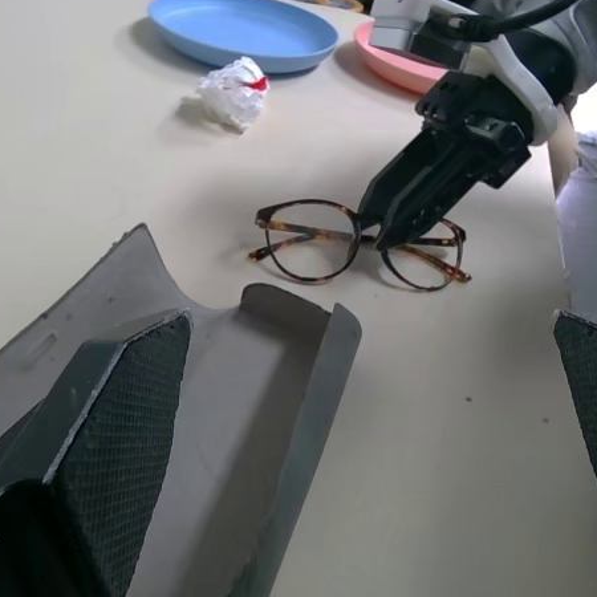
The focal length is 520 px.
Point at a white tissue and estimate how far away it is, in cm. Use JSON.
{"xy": [234, 89], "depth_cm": 39.1}
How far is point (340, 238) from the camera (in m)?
0.315
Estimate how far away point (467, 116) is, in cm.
26.3
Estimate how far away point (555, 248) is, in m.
0.346
